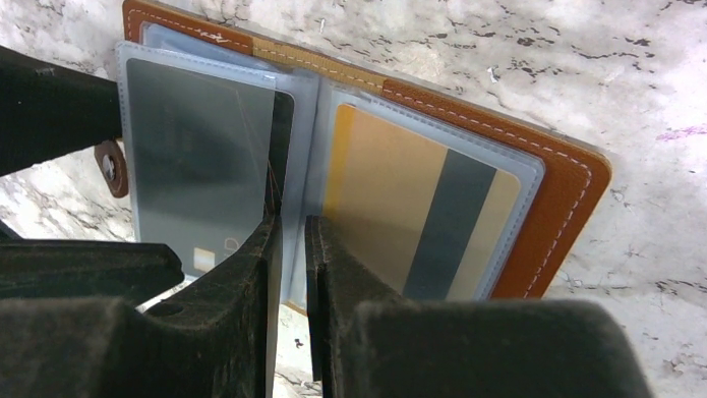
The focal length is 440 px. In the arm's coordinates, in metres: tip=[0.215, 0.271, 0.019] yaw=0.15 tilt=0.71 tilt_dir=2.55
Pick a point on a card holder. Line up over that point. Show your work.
Card holder: at (569, 184)
Where the gripper would land: (311, 212)
Error right in the image ≈ 0.075 m
Error up in the image ≈ 0.033 m
Image right, in the arm's axes = (cos(yaw), sin(yaw)) = (cos(0.15), sin(0.15)) = (0.989, 0.149)
Image up, in the arm's axes = (-sin(yaw), cos(yaw)) = (-0.149, 0.989)
Move = error right × image right + error up × image up = 0.075 × (0.989, 0.149) + 0.033 × (-0.149, 0.989) = (0.069, 0.044) m
Target = tip + move = (0.215, 0.271) + (0.069, 0.044) = (0.284, 0.315) m
Length of the move = √(0.069² + 0.044²) = 0.082 m
Lined up already (within 0.02 m)? 0.082 ≥ 0.02, so no
